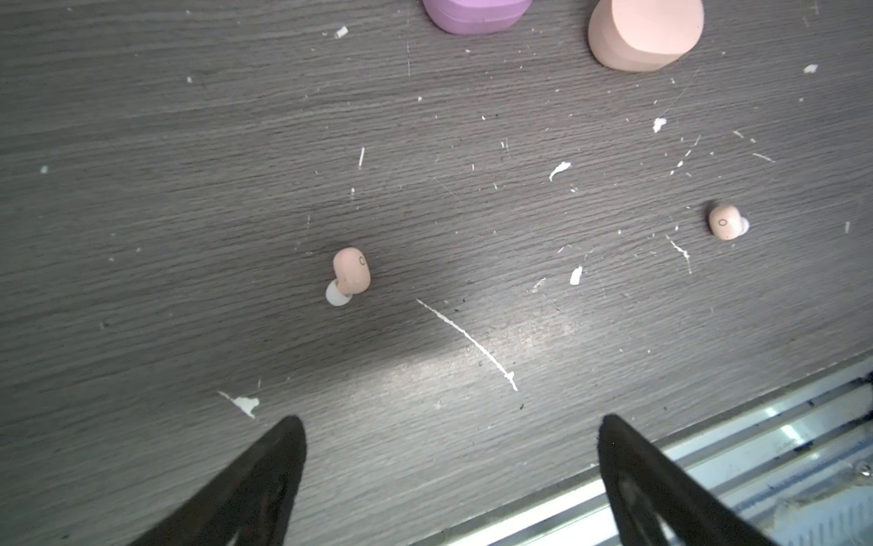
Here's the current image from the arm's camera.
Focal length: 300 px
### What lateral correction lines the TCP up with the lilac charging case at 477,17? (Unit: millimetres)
It's 17 mm to the right.

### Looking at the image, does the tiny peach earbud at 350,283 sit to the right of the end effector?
no

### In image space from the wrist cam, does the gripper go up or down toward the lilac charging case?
Move up in the image.

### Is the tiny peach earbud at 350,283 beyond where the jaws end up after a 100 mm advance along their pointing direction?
no

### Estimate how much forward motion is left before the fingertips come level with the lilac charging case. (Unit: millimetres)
Around 120 mm forward.

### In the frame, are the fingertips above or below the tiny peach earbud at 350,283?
The fingertips appear below the tiny peach earbud at 350,283 in the frame.

